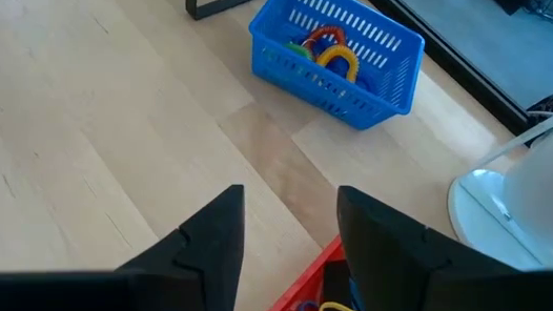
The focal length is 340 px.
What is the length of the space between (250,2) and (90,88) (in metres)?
0.202

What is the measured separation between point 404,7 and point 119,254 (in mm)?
423

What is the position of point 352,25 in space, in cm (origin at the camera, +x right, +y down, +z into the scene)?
(8.0, -13.7, 35.7)

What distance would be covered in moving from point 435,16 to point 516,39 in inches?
23.75

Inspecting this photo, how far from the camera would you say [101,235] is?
230mm

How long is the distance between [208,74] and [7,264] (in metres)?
0.210

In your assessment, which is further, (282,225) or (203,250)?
(282,225)

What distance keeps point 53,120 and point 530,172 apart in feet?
1.194

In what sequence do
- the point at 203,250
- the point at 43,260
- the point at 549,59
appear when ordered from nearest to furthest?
1. the point at 203,250
2. the point at 43,260
3. the point at 549,59

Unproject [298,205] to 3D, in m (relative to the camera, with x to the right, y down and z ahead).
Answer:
(0.018, 0.041, 0.285)

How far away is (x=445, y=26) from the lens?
6.695 ft

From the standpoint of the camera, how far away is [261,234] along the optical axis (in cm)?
26.4

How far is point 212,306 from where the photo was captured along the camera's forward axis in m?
0.066

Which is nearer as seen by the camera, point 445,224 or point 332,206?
point 332,206

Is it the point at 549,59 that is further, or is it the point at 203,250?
the point at 549,59

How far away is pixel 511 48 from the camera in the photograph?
213.3 centimetres

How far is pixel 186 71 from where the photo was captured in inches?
12.28

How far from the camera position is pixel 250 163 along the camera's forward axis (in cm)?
28.9

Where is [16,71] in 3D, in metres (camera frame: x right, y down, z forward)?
(-0.209, -0.067, 0.262)

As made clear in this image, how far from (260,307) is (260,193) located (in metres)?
0.084

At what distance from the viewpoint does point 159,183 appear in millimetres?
258

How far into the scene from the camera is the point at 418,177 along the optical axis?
33.6 centimetres

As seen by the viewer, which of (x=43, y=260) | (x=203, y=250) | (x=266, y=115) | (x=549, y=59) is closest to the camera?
(x=203, y=250)
